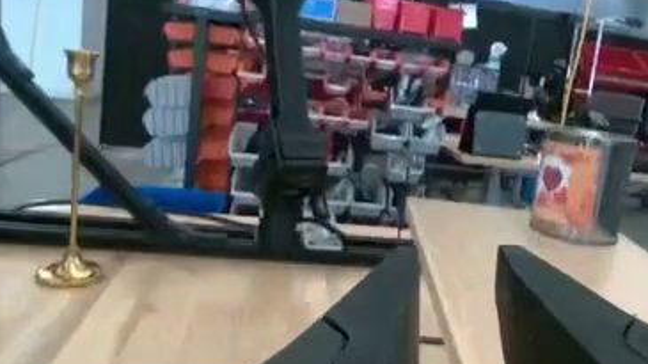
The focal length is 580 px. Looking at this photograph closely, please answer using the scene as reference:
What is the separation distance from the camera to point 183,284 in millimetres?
665

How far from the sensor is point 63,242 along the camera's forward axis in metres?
0.745

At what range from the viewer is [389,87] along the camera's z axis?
2412 millimetres

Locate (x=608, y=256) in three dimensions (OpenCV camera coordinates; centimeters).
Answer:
(21.6, 5.7, 41.5)

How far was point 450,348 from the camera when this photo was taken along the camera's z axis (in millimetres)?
270

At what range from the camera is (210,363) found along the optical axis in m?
0.513

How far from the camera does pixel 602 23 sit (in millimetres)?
4252

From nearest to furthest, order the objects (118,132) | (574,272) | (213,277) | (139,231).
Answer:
(574,272), (213,277), (139,231), (118,132)

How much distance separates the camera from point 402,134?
7.948 feet

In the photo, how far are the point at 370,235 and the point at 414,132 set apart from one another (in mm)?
1615

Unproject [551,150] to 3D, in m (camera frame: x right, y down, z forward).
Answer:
(0.190, -0.027, 0.460)

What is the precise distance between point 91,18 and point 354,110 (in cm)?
324.6

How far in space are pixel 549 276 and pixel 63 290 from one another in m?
0.626

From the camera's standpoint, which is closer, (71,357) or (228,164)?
(71,357)

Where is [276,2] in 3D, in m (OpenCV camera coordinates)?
(-0.059, -0.231, 0.752)

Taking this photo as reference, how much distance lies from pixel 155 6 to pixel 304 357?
16.189ft

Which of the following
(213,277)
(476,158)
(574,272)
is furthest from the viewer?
(476,158)

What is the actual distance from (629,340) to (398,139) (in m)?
2.358

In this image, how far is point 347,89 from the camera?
2.434m

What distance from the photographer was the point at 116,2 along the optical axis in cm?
467.2

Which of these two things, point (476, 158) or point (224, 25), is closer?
point (476, 158)

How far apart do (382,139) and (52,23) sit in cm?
354.8

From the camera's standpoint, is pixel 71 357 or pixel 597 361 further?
pixel 71 357
